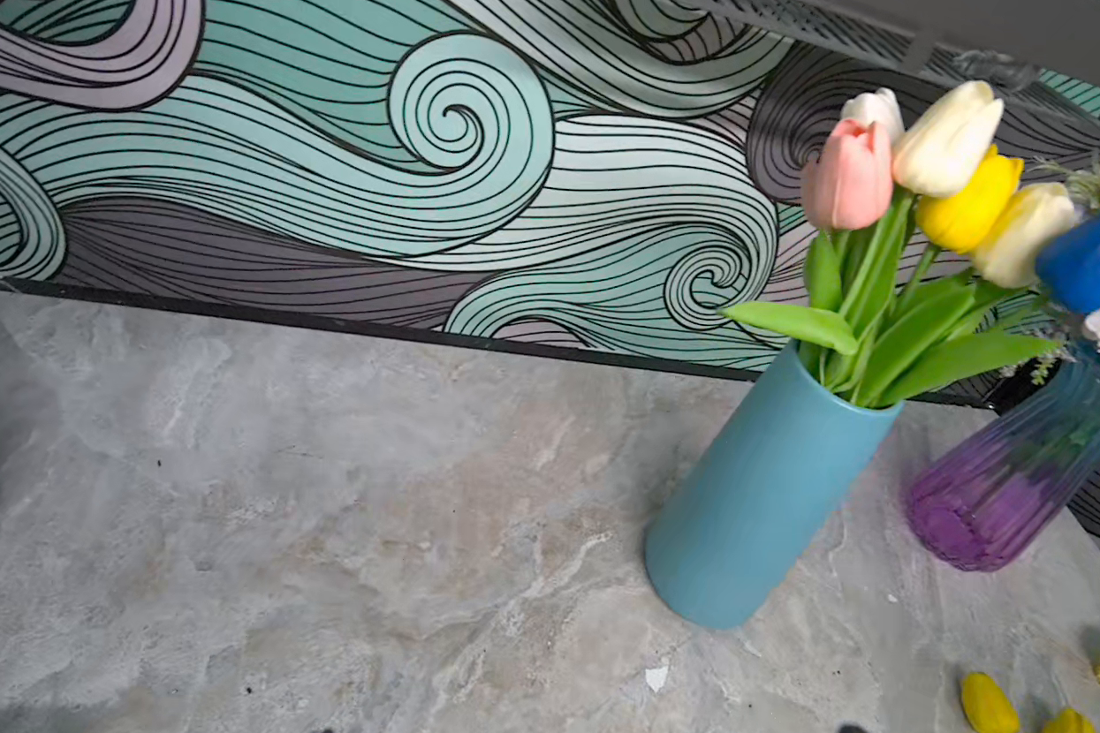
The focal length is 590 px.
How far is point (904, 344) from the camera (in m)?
0.308
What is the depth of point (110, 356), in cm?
48.3
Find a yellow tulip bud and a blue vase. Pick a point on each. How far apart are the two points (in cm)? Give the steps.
Yellow tulip bud: at (991, 714), depth ≈ 45.2 cm
Blue vase: at (797, 442), depth ≈ 33.9 cm
Gap in the image plane ≈ 27.5 cm
Depth gap = 45.2 - 33.9 = 11.3 cm
Straight-line distance = √(gap in the image plane² + depth gap²) = √(27.5² + 11.3²) = 29.7 cm
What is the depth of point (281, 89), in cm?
45.9
